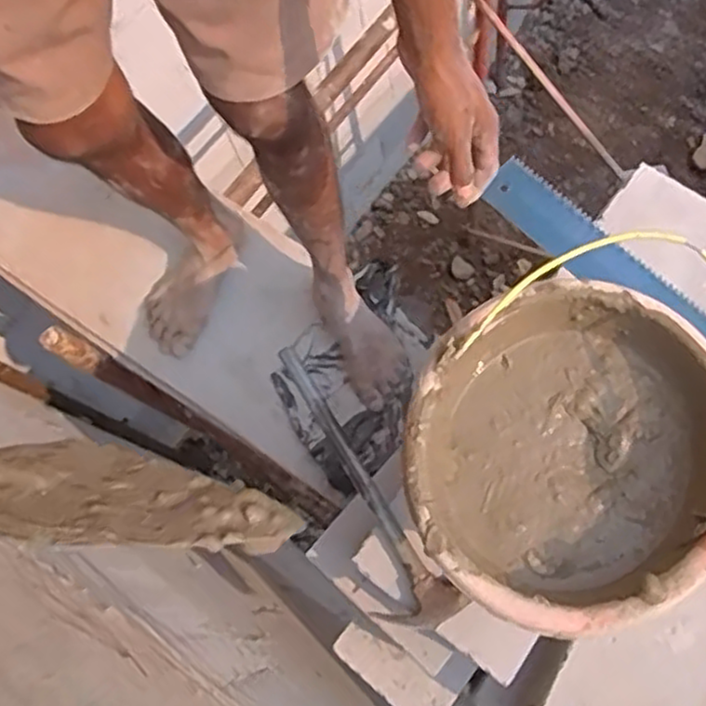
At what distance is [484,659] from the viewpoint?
71.5 centimetres

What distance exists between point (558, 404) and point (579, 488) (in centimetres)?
7.9

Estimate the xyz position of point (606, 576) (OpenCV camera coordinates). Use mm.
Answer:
(217, 187, 595)

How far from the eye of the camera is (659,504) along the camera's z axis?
1.982ft

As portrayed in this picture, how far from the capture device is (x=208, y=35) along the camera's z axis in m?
0.599

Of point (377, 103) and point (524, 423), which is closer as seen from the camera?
point (524, 423)

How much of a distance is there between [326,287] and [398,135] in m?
1.929

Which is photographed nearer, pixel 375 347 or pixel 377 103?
pixel 375 347

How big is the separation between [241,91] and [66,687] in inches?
19.15

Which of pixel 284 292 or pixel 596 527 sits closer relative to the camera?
pixel 596 527

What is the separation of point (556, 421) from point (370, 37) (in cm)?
101.6

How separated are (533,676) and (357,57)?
113.1 cm

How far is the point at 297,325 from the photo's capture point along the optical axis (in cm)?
114.3

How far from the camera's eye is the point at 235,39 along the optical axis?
1.978 feet

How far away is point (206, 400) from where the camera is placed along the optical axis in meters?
1.133

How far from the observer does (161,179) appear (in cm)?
88.4

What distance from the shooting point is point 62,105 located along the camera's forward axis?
0.669 meters

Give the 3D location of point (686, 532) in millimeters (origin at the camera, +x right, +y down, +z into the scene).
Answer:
(283, 150, 584)

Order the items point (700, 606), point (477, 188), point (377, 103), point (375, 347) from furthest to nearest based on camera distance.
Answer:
point (377, 103), point (375, 347), point (700, 606), point (477, 188)

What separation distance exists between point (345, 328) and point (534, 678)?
0.520m

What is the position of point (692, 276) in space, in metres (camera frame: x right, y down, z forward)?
(0.408, -0.092, 0.812)

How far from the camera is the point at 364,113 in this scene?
107.14 inches

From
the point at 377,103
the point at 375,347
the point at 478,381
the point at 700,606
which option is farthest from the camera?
the point at 377,103
